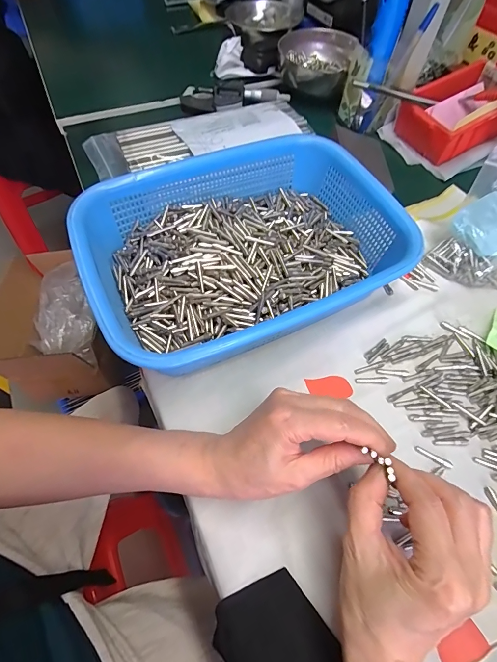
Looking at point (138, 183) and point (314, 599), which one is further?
point (138, 183)

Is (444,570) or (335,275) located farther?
(335,275)

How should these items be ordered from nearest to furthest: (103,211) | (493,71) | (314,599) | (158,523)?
(314,599) < (103,211) < (493,71) < (158,523)

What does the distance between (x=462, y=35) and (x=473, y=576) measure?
70.1 centimetres

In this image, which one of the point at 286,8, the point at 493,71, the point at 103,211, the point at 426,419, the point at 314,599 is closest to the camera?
the point at 314,599

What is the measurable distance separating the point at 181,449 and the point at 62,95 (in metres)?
0.986

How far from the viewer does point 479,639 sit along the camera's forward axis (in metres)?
0.232

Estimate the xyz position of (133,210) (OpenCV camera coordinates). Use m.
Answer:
(-0.116, -0.122, 0.350)

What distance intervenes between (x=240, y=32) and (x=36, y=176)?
83.6cm

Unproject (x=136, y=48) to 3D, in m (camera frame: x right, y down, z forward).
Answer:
(-0.273, -0.692, 0.850)

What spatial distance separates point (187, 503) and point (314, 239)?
284 mm

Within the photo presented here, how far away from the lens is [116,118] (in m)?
0.507

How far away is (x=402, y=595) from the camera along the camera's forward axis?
0.175 meters

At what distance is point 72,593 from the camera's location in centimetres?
35.8

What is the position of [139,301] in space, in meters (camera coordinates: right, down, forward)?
(-0.102, -0.028, 0.326)

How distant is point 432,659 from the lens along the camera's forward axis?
227mm

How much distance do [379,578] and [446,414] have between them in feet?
0.550

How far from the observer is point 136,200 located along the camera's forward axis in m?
0.345

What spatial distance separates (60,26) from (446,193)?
2.814 ft

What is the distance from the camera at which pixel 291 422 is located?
0.690 feet

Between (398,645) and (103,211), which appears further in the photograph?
(103,211)

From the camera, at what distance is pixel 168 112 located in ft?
1.720

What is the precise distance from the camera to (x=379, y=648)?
0.180 metres
